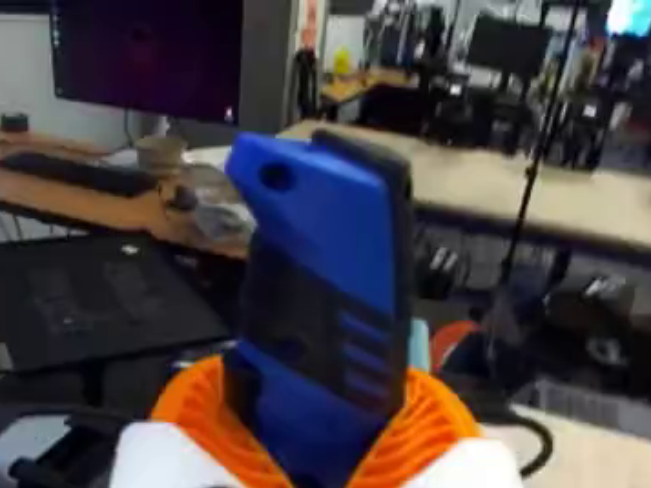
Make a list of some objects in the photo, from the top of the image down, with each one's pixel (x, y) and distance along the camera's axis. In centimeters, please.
1. black monitor: [511, 48], 503.6 cm
2. black monitor: [177, 59], 176.9 cm

